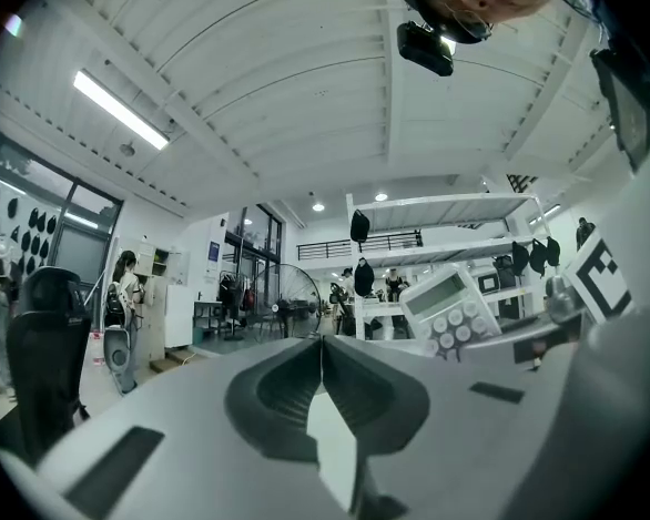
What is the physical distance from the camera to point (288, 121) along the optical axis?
4.724 feet

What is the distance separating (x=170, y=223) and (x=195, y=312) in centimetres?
175.8

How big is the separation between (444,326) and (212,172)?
2.895 m

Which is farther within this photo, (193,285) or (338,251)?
(338,251)

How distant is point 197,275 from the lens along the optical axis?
9.868ft

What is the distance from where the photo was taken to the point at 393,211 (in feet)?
4.598

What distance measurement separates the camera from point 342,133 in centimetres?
164.0

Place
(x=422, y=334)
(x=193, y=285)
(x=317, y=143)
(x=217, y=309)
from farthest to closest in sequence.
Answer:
(x=217, y=309) → (x=193, y=285) → (x=317, y=143) → (x=422, y=334)

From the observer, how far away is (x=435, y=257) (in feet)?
4.545

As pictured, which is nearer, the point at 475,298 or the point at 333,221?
the point at 475,298

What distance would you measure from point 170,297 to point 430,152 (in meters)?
4.391

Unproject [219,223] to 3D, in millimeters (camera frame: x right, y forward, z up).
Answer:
(-2636, 3695, 908)

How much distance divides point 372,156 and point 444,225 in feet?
4.197

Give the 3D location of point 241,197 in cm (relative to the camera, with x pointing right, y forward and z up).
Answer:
(-135.2, 243.6, 100.5)

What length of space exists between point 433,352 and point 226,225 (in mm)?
5180

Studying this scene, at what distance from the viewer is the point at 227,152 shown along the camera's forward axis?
164.6 cm

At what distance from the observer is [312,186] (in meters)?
2.194

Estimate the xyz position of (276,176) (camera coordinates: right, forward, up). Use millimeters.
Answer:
(-718, 2284, 1244)

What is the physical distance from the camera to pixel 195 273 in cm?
295.3

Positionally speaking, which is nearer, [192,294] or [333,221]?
[192,294]

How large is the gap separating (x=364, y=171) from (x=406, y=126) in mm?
753

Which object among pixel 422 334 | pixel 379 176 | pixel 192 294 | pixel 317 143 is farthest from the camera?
pixel 192 294

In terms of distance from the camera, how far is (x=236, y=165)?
184.0 cm
